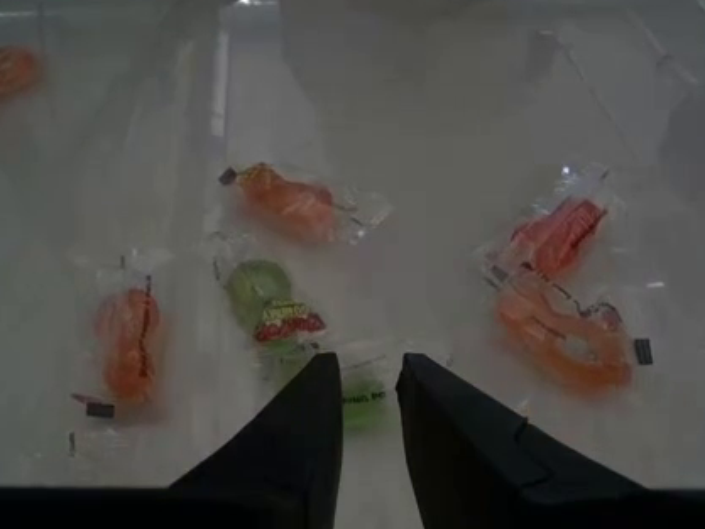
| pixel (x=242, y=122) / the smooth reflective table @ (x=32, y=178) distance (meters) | 0.107 |
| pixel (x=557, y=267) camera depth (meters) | 0.219 |
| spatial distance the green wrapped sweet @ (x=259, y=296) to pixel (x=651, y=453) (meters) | 0.142 |
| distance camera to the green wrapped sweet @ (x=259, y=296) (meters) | 0.209 |
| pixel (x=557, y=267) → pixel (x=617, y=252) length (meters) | 0.031 |
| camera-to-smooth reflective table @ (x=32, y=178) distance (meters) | 0.260 |
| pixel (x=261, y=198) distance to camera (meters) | 0.241 |
